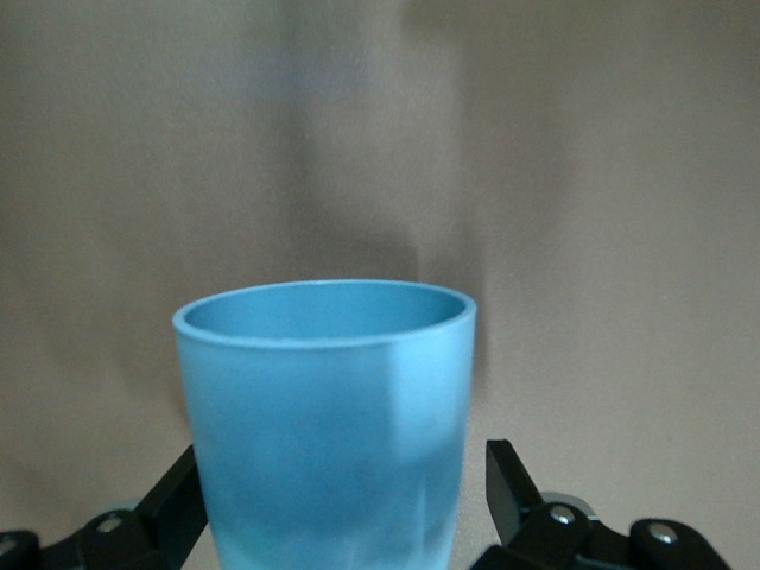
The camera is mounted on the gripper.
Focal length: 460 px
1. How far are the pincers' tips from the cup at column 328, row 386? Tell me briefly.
The distance separating the cup at column 328, row 386 from the fingertips is 7 cm.
